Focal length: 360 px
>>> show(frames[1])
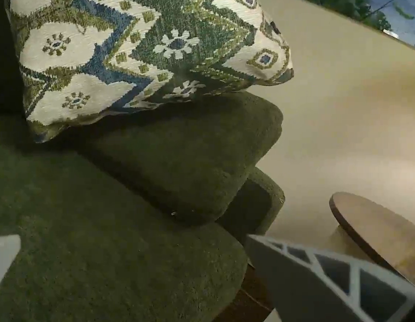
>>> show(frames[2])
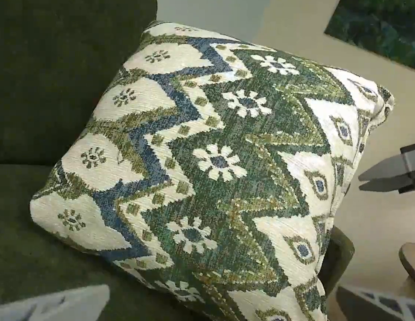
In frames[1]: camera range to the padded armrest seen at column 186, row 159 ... 22.9 in
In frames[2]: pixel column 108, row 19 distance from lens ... 30.8 in
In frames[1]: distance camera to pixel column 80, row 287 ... 15.2 in
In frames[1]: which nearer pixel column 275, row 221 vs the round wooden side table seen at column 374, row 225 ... the round wooden side table seen at column 374, row 225
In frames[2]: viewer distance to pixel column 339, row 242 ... 26.6 in
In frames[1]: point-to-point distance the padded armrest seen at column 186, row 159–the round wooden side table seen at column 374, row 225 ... 24.6 in
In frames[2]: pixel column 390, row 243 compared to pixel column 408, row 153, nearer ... pixel column 408, row 153
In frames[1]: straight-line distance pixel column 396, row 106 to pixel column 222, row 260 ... 44.5 in
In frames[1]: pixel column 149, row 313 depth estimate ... 17.1 in
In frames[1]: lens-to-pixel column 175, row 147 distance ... 23.3 in
